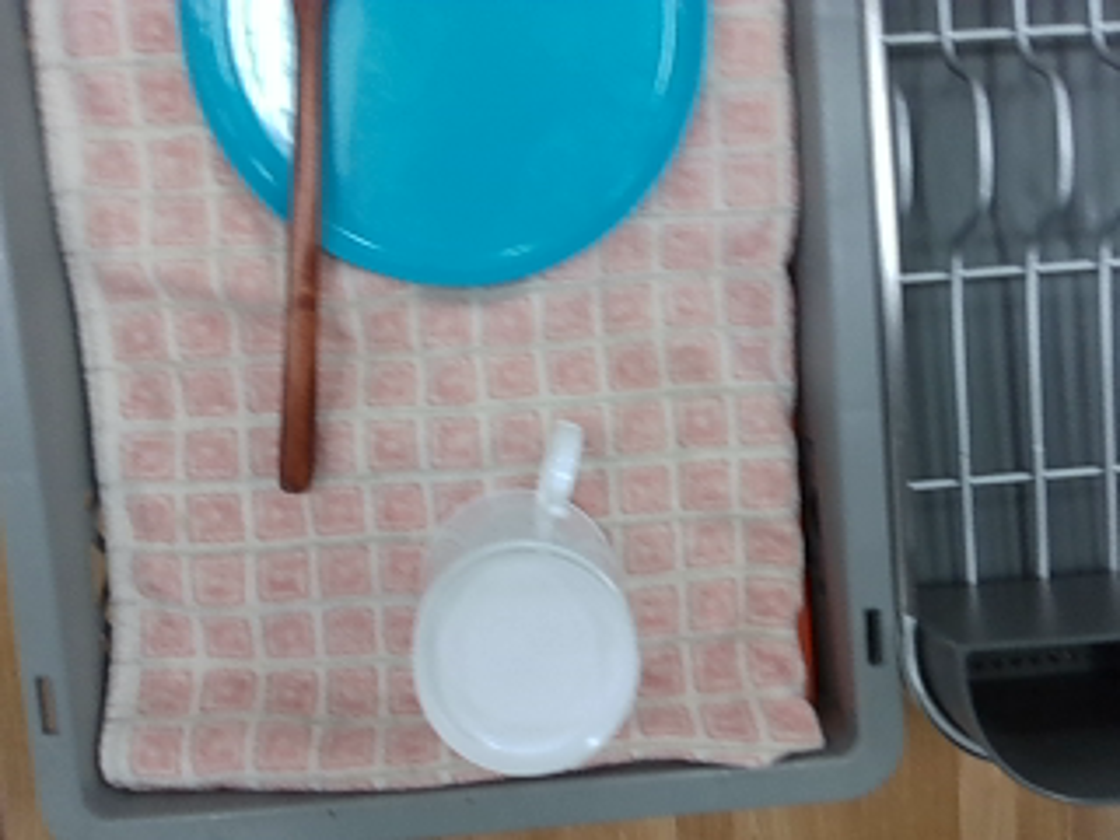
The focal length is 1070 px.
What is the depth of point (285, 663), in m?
0.39
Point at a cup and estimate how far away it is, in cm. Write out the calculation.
Location: (526, 642)
Edge pixels: (415, 638), (620, 579)
Size in pixels = √((620 − 415)² + (638 − 579)²) = 213 px
Physical size ≈ 6.2 cm
Depth = focal length × physical size / size in pixels = 1070 × 6.2 / 213 = 31.1 cm
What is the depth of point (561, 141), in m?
0.37
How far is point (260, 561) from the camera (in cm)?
38.4
